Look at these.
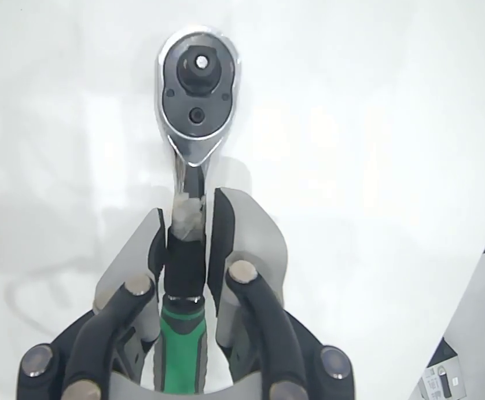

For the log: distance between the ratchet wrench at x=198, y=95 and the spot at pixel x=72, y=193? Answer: 9.1 centimeters
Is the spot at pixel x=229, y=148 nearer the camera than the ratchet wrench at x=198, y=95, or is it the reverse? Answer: the ratchet wrench at x=198, y=95
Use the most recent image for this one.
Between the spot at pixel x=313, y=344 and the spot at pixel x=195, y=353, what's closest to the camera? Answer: the spot at pixel x=313, y=344
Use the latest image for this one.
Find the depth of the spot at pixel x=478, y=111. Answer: 13.9 centimeters
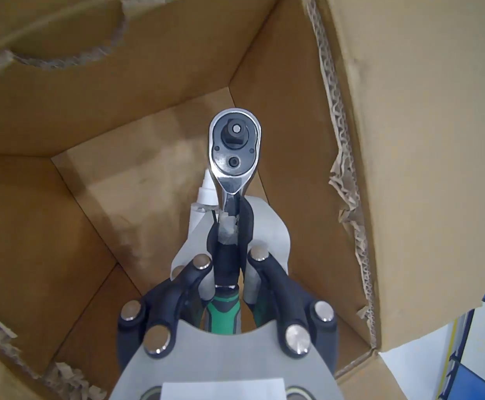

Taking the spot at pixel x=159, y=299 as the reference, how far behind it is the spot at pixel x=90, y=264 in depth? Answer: 12.0 centimeters
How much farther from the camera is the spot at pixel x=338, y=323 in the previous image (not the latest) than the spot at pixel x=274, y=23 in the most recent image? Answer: 6.4 centimeters
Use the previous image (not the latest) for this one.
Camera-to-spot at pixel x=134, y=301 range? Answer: 7.7 centimeters
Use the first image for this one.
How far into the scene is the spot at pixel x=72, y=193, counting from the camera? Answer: 13.4 centimeters
